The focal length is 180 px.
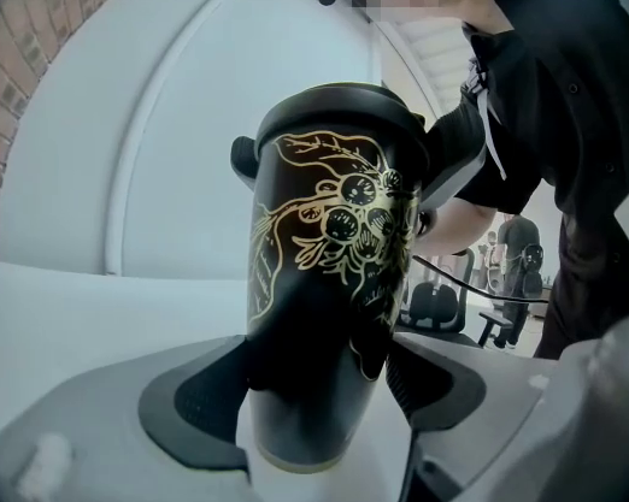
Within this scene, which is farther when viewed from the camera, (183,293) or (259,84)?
(259,84)

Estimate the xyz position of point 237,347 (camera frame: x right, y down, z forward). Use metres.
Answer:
(-0.041, 0.051, 0.086)

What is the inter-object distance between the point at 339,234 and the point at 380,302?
3.7 cm

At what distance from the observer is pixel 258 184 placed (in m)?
0.084

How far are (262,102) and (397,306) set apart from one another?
0.708 m

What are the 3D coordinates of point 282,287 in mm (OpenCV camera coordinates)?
(-14, 15, 76)

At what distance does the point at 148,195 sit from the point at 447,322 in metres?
1.516

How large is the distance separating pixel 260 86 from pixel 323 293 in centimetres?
73.9

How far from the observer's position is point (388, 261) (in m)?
0.078

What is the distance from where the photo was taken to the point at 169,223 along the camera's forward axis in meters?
0.399

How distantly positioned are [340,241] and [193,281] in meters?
0.509

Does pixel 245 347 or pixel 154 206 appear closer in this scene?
pixel 245 347

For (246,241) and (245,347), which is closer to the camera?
(245,347)

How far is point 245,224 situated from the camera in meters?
0.536

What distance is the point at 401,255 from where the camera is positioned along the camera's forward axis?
82mm

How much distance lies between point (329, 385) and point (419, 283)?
3.908 feet

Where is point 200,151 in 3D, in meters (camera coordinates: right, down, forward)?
(-0.316, -0.278, 0.419)

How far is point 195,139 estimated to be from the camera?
403 millimetres

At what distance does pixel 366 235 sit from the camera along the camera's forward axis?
0.073 metres

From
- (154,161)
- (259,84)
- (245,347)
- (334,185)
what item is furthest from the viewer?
(259,84)

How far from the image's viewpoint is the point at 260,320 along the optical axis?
0.081 m

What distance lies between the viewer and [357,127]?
5.3 cm

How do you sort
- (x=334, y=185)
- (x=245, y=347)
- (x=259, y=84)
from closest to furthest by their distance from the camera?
(x=334, y=185), (x=245, y=347), (x=259, y=84)
